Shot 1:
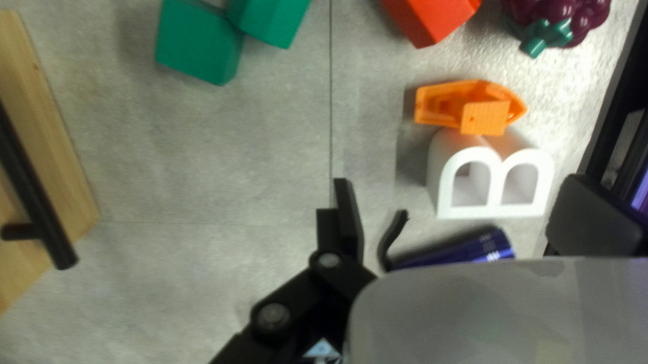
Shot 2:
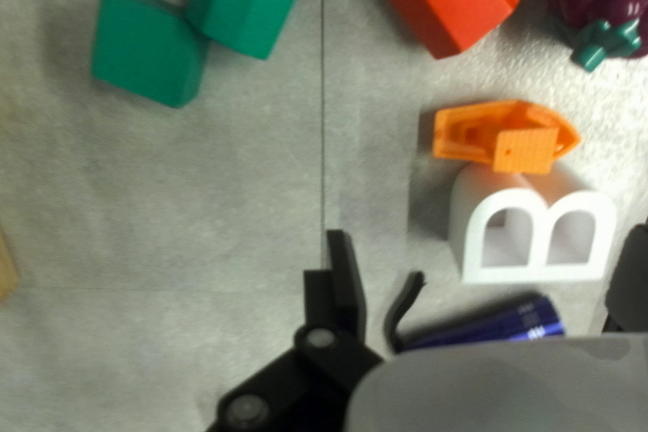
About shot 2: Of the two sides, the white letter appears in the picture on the right.
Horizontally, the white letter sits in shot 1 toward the right.
